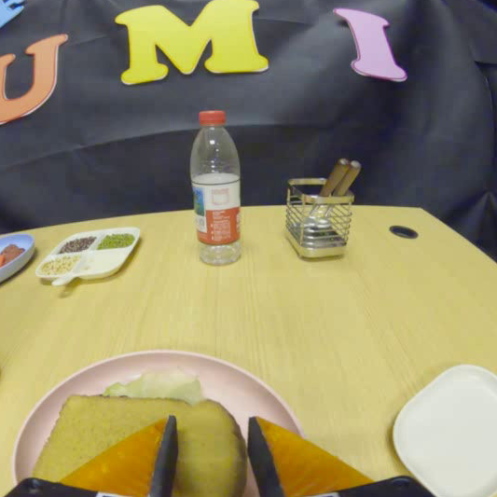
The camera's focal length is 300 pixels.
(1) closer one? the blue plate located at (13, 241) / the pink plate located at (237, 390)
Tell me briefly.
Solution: The pink plate is closest.
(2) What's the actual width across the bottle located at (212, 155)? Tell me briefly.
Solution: Probably around 57 millimetres.
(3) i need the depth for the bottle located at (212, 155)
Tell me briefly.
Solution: About 322 millimetres.
